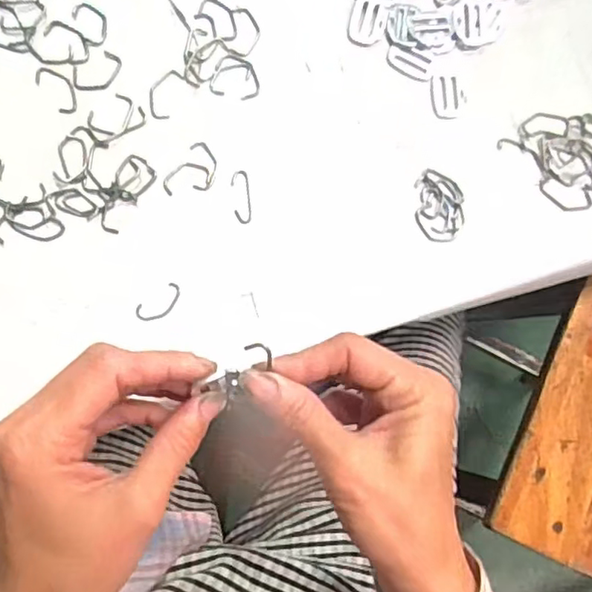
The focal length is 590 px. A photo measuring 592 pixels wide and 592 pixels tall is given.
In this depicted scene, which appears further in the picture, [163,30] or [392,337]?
[392,337]

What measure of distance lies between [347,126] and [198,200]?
4.55 inches

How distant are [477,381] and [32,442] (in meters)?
1.11

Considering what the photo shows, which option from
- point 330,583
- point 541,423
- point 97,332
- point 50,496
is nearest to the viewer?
point 50,496

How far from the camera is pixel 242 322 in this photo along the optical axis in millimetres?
390

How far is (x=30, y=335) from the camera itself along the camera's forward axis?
375mm

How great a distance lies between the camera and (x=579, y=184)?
424 millimetres

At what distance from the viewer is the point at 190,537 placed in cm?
42.5

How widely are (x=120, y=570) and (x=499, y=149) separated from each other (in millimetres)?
355

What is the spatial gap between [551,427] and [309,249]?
0.32 m

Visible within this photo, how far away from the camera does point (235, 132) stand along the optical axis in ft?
1.32

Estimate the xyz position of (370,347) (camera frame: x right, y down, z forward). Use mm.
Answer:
(32, 22, 258)

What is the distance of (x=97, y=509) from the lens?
0.23 m

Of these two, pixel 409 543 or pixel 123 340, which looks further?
pixel 123 340

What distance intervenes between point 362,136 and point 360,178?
0.03m

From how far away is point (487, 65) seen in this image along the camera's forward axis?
0.43 meters

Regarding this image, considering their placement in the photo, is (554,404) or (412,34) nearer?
(412,34)

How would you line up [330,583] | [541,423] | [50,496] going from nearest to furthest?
1. [50,496]
2. [330,583]
3. [541,423]

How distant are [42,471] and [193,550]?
23.9cm

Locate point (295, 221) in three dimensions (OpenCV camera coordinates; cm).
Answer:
(0.0, -5.0, 40.0)

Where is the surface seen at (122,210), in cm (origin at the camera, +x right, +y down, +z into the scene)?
(-11.3, -5.6, 38.8)

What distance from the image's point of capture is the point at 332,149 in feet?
1.35

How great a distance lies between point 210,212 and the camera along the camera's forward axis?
1.298ft
